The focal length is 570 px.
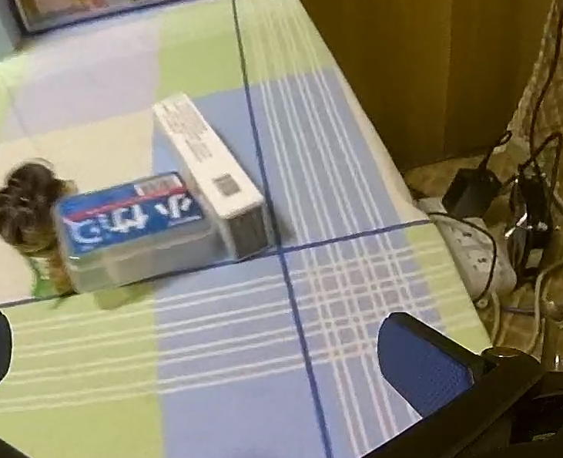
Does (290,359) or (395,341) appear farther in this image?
(290,359)

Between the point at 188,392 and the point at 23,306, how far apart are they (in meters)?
0.126

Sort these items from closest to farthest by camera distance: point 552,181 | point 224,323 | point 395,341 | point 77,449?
point 395,341, point 77,449, point 224,323, point 552,181

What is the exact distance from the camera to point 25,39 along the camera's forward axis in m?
0.575

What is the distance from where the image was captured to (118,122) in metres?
0.449

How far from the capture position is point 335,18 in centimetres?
74.6

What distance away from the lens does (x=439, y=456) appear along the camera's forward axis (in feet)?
0.223

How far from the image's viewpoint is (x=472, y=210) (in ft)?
2.338

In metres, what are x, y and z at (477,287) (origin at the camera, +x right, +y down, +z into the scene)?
(0.228, 0.069, 0.644)

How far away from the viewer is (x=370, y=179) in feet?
1.233

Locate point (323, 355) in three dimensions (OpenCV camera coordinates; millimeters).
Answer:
(22, 65, 295)

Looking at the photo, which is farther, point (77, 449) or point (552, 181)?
point (552, 181)

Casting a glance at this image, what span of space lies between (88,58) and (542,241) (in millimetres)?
539

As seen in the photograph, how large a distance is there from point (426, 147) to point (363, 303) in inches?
27.45

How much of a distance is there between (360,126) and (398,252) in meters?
0.117

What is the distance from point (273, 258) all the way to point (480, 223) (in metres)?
0.456

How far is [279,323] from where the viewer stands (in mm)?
311

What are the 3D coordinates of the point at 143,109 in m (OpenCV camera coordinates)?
(-0.112, -0.097, 0.456)

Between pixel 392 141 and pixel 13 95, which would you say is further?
pixel 392 141

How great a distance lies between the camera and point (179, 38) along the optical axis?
20.84 inches

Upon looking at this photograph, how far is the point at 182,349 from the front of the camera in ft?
1.001

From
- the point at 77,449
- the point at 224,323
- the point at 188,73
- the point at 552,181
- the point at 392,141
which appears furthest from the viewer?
the point at 392,141

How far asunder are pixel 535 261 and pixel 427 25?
1.215 feet
